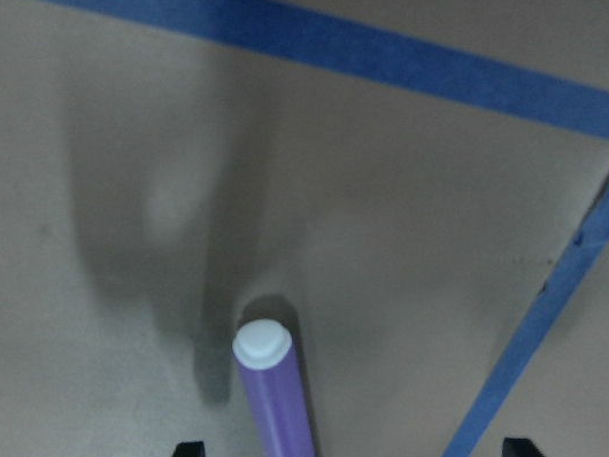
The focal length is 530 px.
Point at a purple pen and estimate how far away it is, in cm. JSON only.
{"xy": [264, 349], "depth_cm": 13.6}
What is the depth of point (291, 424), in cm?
14.9
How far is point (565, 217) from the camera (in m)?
0.136
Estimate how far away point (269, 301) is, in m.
0.140
